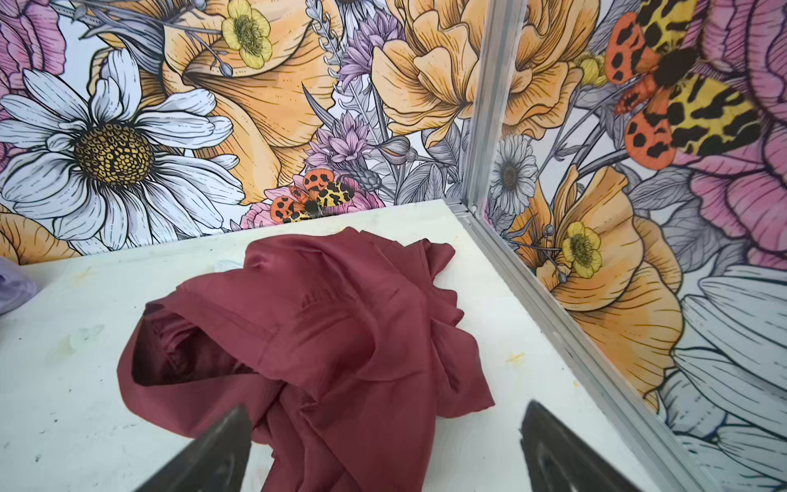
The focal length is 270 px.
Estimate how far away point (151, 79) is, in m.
0.36
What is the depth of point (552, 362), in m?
0.28
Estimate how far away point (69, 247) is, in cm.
45.7
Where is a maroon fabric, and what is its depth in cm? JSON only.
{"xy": [321, 335], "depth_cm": 19.2}
